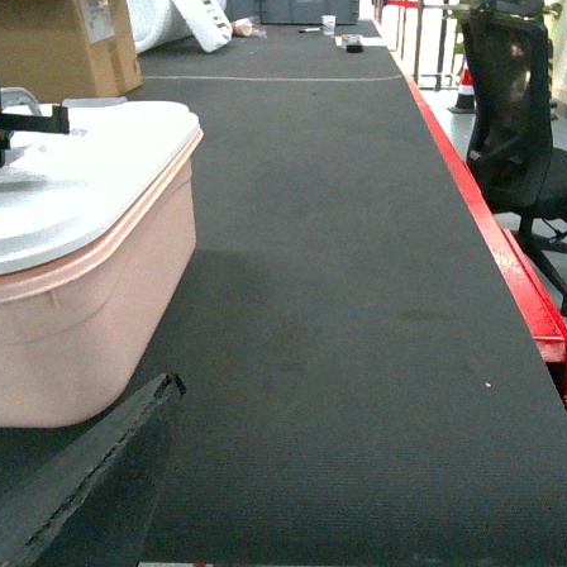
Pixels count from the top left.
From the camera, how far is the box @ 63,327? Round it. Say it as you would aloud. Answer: thirty centimetres
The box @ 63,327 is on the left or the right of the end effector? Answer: left
